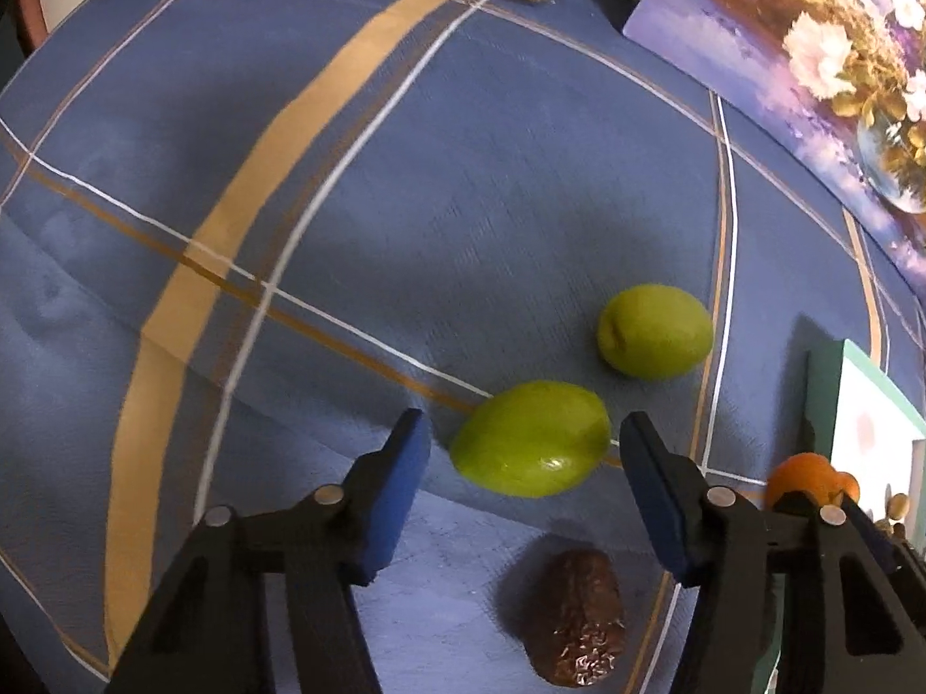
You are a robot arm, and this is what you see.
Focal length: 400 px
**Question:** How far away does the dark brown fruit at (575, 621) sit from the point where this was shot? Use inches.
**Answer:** Its depth is about 4 in.

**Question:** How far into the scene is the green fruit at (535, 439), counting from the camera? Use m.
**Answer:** Roughly 0.11 m.

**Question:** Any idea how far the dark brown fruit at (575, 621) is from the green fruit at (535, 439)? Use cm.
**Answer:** I get 7 cm.

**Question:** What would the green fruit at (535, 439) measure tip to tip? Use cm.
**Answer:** Roughly 5 cm.

